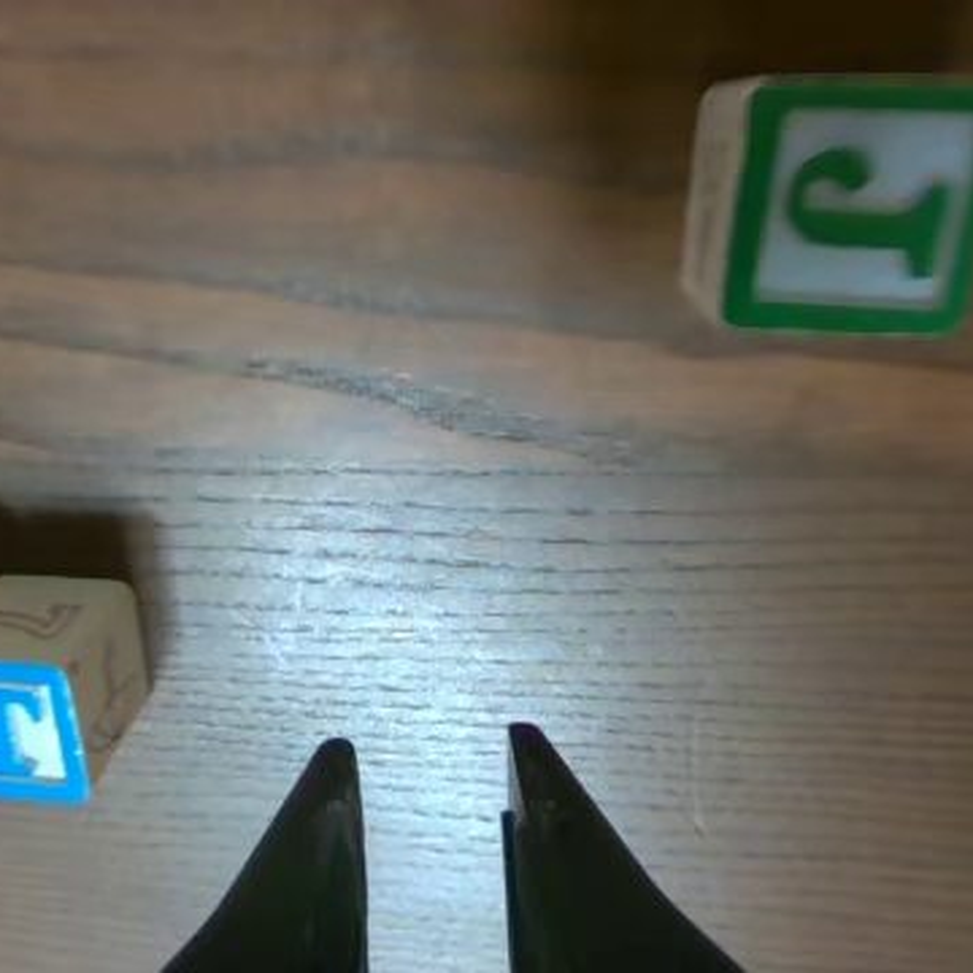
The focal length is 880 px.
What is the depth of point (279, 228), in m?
0.147
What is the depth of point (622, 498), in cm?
15.8
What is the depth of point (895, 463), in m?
0.149
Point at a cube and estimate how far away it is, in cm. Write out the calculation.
Location: (850, 163)
Edges: (840, 332), (850, 78)
Apparent span = √((850 - 840)² + (332 - 78)²) = 254 px
Actual span ≈ 3.0 cm
Distance = focal length × actual span / apparent span = 880 × 3.0 / 254 = 10.4 cm
